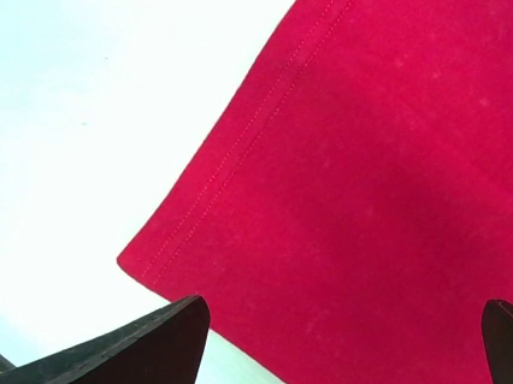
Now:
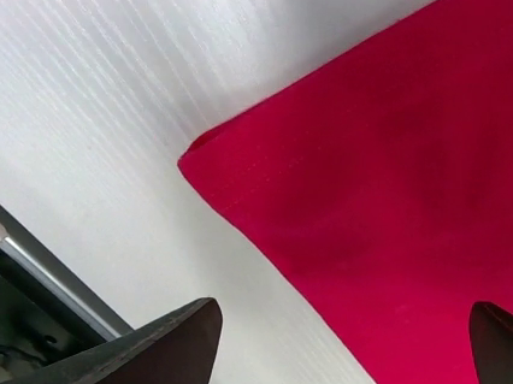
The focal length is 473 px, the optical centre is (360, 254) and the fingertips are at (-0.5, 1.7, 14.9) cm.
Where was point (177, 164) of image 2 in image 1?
[116, 260]
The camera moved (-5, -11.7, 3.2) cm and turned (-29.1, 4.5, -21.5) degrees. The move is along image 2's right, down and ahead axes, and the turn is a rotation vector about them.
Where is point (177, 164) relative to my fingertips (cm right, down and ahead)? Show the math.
Same point in image 1: (116, 260)
Lens distortion: small
With the camera's turn undone = (116, 260) rotated by (29.1, -4.5, 21.5) degrees = (83, -133)
Shift in y = -133 - 164 = -297 px
Pixels from centre = -133 - 254 = -387 px
Depth = (focal length × move down - pixels from centre × move ahead) / shift = (473 × (-11.7) - (-387) × 3.2) / (-297) = (-5534.1 - (-1238.4)) / (-297) = -4295.7 / (-297) = 14.5 cm
Right of the camera = (x - centre x) × depth / focal length = (177 - 360) × 14.5 / 473 = -5.6 cm
Down from the camera = (y - centre y) × depth / focal length = (164 - 254) × 14.5 / 473 = -2.8 cm
Offset = (right, down, depth) - fingertips = (-5.6, -2.8, 14.5) - (-0.5, 1.7, 14.9) = (-5.1, -4.5, -0.4) cm
Between the fingers? no
